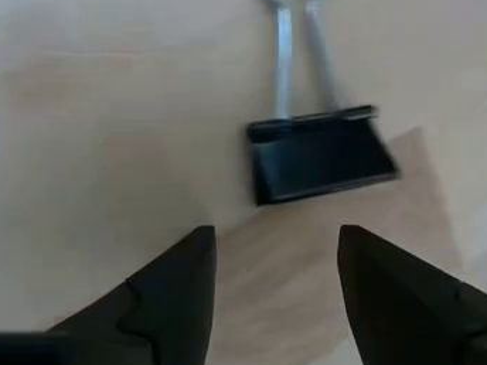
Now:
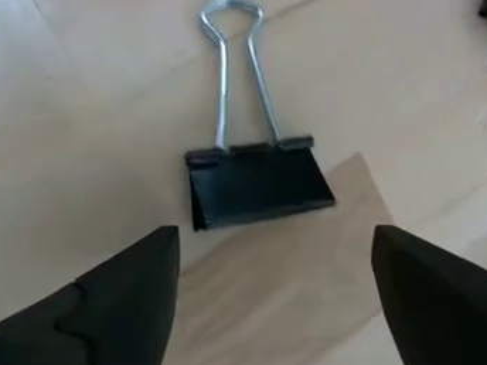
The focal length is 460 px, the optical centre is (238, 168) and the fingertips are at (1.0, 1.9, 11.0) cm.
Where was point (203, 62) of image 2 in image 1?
[262, 25]
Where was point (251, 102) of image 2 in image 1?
[311, 70]
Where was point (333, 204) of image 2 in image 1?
[390, 177]
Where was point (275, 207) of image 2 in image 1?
[334, 182]
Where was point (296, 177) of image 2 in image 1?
[357, 149]
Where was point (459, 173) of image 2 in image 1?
out of view
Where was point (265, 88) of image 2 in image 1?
[326, 55]
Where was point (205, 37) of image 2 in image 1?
[263, 0]
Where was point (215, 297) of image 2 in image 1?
[262, 258]
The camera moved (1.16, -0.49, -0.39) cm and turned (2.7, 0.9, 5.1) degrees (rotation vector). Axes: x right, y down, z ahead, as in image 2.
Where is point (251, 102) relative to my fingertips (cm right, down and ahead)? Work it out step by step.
In image 1: (311, 70)
Lens distortion: small
With the camera's turn undone = (311, 70) rotated by (-2.7, -0.9, -5.1) degrees = (295, 87)
Shift in x = 295 - 251 = 44 px
Pixels from centre = 295 - 238 = 57 px
Depth = (focal length * move right - pixels from centre * move ahead) / shift = (460 * 1.16 - 57 * (-0.39)) / 44 = (533.6 - (-22.23)) / 44 = 555.83 / 44 = 12.6 cm
Right of the camera = (x - centre x) * depth / focal length = (251 - 238) * 12.6 / 460 = 0.4 cm
Down from the camera = (y - centre y) * depth / focal length = (102 - 168) * 12.6 / 460 = -1.8 cm
Offset = (right, down, depth) - fingertips = (0.4, -1.8, 12.6) - (1.0, 1.9, 11.0) = (-0.6, -3.7, 1.6) cm
Between the fingers? no
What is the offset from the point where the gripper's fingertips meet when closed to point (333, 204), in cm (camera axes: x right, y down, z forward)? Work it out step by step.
In image 1: (390, 177)
Lens distortion: small
With the camera's turn undone = (390, 177) rotated by (-2.7, -0.9, -5.1) degrees = (383, 185)
Shift in x = 383 - 333 = 50 px
Pixels from centre = 383 - 238 = 145 px
Depth = (focal length * move right - pixels from centre * move ahead) / shift = (460 * 1.16 - 145 * (-0.39)) / 50 = (533.6 - (-56.55)) / 50 = 590.15 / 50 = 11.8 cm
Right of the camera = (x - centre x) * depth / focal length = (333 - 238) * 11.8 / 460 = 2.4 cm
Down from the camera = (y - centre y) * depth / focal length = (204 - 168) * 11.8 / 460 = 0.9 cm
Offset = (right, down, depth) - fingertips = (2.4, 0.9, 11.8) - (1.0, 1.9, 11.0) = (1.4, -1.0, 0.8) cm
Between the fingers? maybe
